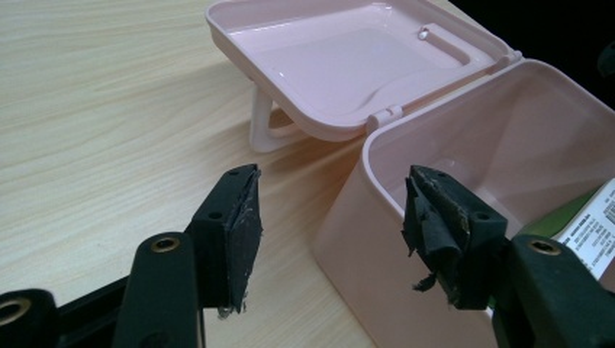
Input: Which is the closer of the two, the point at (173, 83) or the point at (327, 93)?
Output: The point at (327, 93)
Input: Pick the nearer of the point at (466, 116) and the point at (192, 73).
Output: The point at (466, 116)
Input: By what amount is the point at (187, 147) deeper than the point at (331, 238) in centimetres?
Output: 7.1 cm
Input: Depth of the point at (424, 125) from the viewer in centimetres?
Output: 20.3 cm
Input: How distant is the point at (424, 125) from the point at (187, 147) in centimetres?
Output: 20.0 cm
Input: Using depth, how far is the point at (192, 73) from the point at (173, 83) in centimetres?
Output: 2.5 cm
